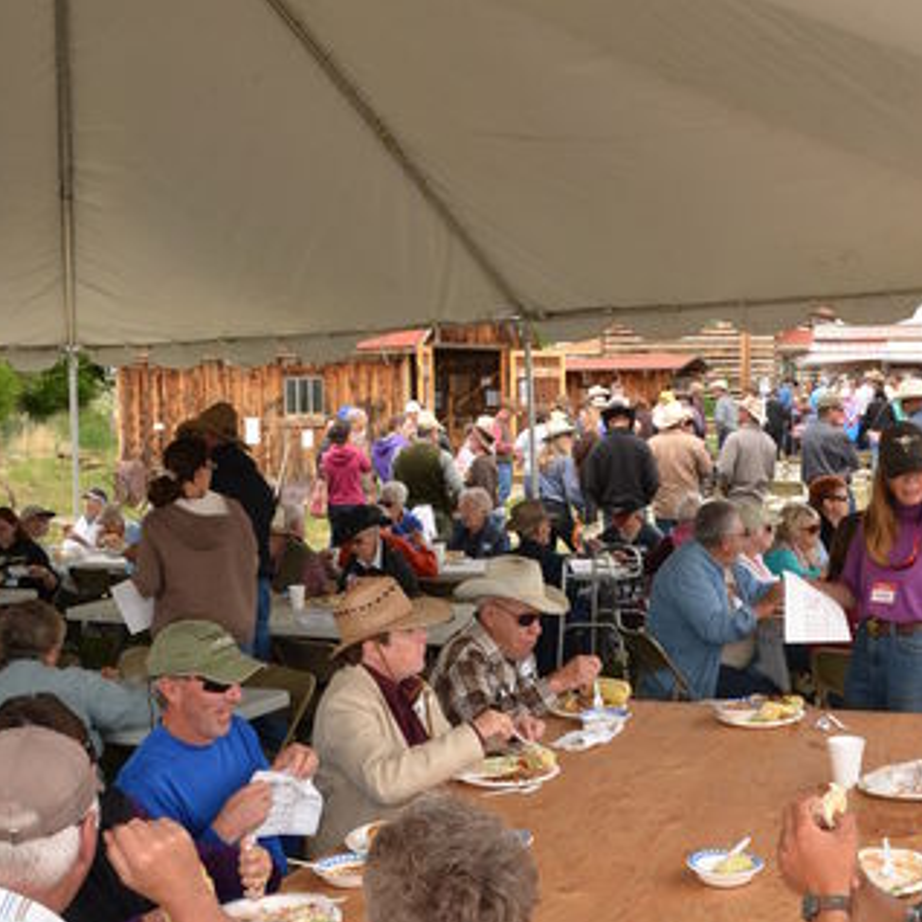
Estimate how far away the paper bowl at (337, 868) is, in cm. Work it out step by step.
Opposite edges: (310, 870), (363, 870)
Actual size ≈ 12.8 cm
Size in the image = 363 - 310 = 53 px
Focal length ≈ 1350 px
Depth = focal length · actual size / size in the image = 1350 · 12.8 / 53 = 326.0 cm
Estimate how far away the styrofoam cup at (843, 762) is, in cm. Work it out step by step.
Opposite edges: (846, 733), (846, 792)
Actual size ≈ 16.0 cm
Size in the image = 792 - 733 = 59 px
Depth = focal length · actual size / size in the image = 1350 · 16.0 / 59 = 366.1 cm
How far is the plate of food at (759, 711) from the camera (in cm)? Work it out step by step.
Opposite edges: (713, 713), (806, 713)
Actual size ≈ 32.7 cm
Size in the image = 806 - 713 = 93 px
Depth = focal length · actual size / size in the image = 1350 · 32.7 / 93 = 474.7 cm
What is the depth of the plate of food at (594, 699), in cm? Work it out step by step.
Opposite edges: (554, 709), (632, 700)
Actual size ≈ 28.5 cm
Size in the image = √((632 - 554)² + (709 - 700)²) = 79 px
Depth = focal length · actual size / size in the image = 1350 · 28.5 / 79 = 487.0 cm
